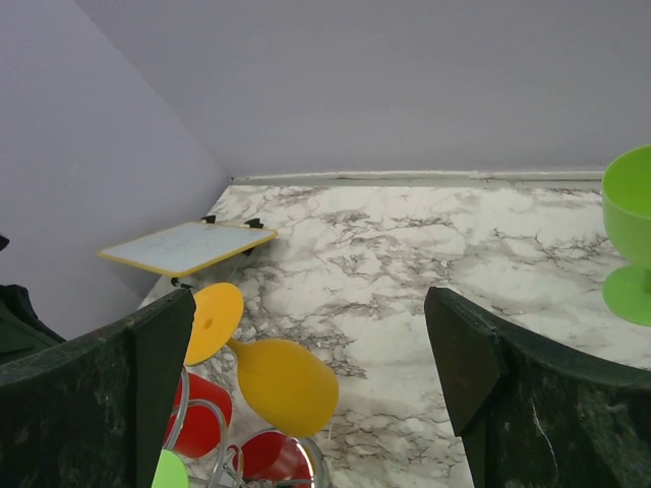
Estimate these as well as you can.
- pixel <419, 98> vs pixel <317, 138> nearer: Pixel <419, 98>.
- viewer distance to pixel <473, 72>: 50.7 cm.
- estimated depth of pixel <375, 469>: 42.2 cm.
